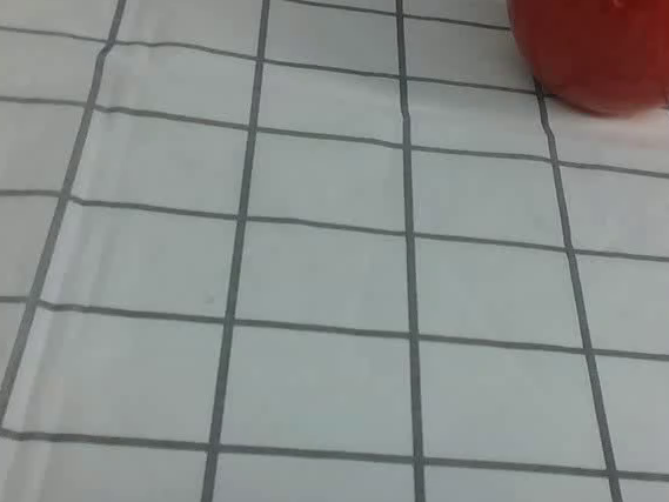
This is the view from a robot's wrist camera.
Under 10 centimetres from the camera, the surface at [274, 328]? No.
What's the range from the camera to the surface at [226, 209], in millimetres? 280 millimetres.
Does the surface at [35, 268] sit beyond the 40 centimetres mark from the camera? No.
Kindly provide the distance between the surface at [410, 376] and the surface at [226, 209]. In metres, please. 0.069 metres.
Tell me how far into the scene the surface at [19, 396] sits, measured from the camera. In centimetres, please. 22.8 centimetres.
